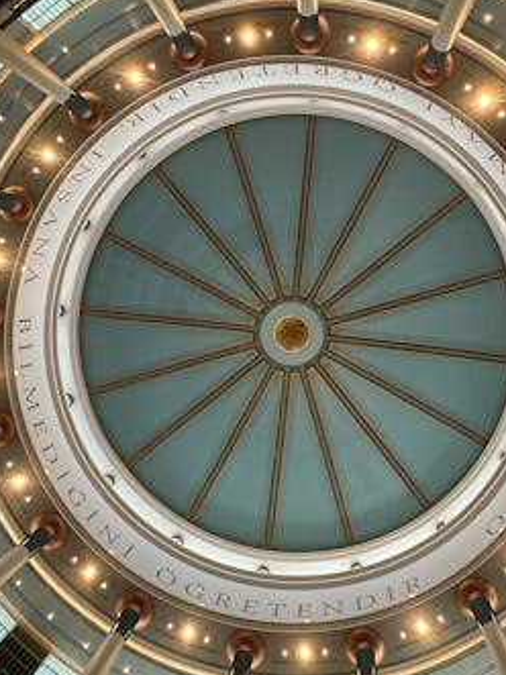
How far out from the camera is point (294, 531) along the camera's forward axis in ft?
95.2

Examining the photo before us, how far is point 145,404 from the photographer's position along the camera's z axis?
1144 inches

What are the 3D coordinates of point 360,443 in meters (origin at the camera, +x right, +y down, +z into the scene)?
(3.89, 3.83, 29.02)

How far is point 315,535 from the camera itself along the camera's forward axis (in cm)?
2896

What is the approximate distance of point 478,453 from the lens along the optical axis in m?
27.5

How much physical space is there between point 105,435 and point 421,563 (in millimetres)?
11660

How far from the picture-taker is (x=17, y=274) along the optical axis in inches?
963

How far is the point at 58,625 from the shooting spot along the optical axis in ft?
85.1

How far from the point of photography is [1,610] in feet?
84.0

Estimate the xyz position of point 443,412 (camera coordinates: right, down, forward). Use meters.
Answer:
(6.72, 2.64, 28.08)

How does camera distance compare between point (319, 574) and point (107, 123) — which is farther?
point (319, 574)

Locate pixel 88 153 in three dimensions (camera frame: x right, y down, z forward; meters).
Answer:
(-4.97, -5.58, 24.23)

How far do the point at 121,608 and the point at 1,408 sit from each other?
728cm

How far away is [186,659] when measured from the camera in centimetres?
2584

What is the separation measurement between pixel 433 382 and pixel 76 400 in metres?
12.5

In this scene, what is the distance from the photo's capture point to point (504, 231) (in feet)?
83.5

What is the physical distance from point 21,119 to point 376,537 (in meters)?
18.2

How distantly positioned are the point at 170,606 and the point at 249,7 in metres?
18.2

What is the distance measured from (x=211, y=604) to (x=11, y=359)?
10.0 metres
